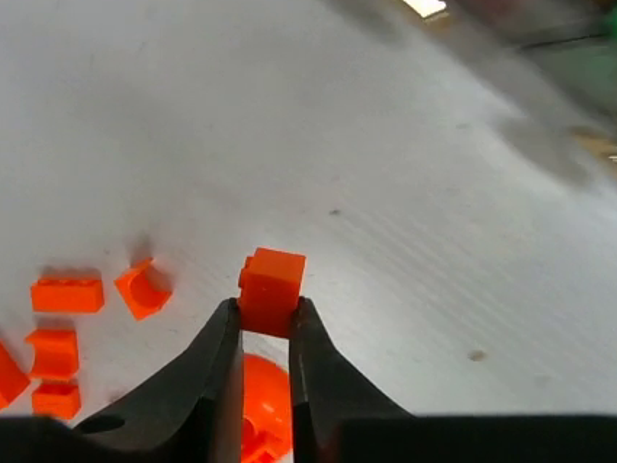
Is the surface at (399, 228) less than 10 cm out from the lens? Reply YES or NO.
NO
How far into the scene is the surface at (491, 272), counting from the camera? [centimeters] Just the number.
19.3
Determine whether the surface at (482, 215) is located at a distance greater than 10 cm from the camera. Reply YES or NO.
YES
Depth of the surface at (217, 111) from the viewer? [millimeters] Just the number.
184
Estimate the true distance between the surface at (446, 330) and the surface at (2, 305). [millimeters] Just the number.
162
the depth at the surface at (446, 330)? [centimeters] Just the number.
19.9
